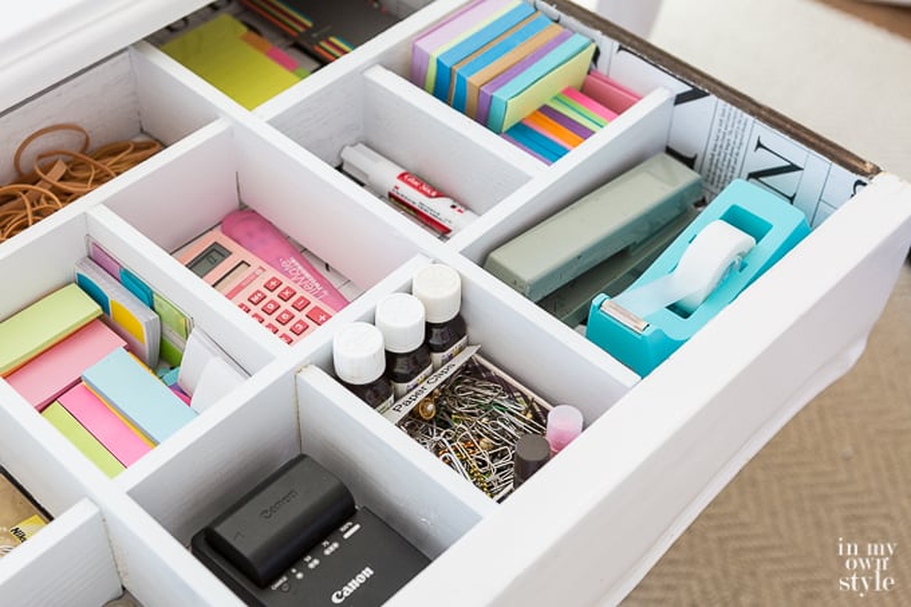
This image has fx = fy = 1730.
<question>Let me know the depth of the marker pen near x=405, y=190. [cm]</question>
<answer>108.0 cm or so.</answer>
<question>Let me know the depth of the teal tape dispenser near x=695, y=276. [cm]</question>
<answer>96.2 cm or so.</answer>
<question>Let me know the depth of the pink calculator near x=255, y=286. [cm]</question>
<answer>101.7 cm or so.</answer>
